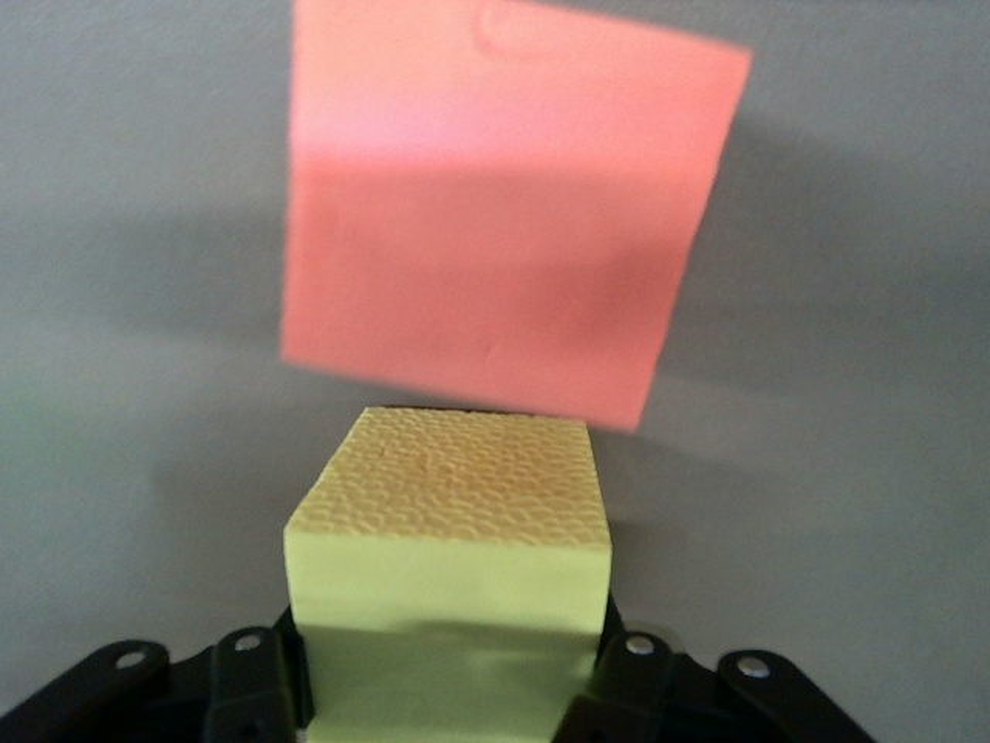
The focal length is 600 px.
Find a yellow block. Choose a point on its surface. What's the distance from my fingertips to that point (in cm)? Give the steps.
Where the fingertips would meet: at (462, 604), depth ~ 16.4 cm
Yellow block: at (449, 548), depth ~ 10.3 cm
Forward = object depth - fingertip depth = 10.3 - 16.4 = -6.1 cm
Right of the fingertips ~ 0.2 cm
Down from the fingertips ~ -3.3 cm
Straight-line distance = sqrt(forward**2 + right**2 + down**2) = sqrt((-6.1)**2 + 0.2**2 + (-3.3)**2) = 6.9 cm
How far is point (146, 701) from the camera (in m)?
0.100
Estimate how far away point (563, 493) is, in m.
0.120
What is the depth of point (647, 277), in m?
0.147
